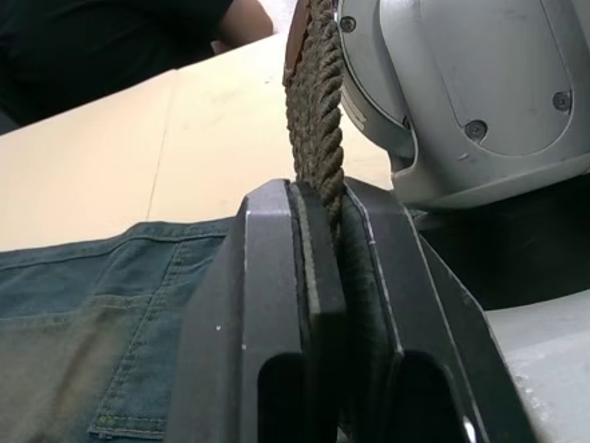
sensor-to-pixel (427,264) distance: 6.8cm
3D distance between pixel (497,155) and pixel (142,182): 41.6cm
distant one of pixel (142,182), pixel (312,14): Pixel (142,182)
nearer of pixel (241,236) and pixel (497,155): Pixel (241,236)
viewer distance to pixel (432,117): 12.1cm
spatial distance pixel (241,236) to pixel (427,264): 2.5cm
